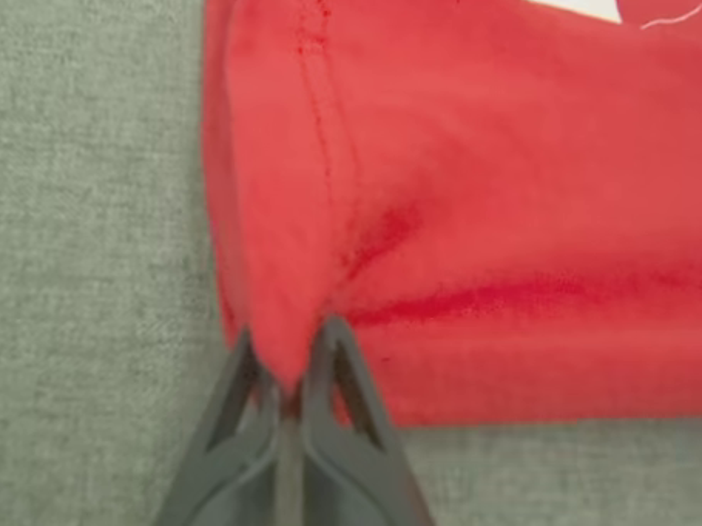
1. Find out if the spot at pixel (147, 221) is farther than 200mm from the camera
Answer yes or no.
No.
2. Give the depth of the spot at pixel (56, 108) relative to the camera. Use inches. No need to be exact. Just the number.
5
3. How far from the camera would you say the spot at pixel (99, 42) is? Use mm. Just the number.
136
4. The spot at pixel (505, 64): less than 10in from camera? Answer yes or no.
Yes.
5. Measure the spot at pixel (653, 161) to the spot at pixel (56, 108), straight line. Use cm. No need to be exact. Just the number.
11
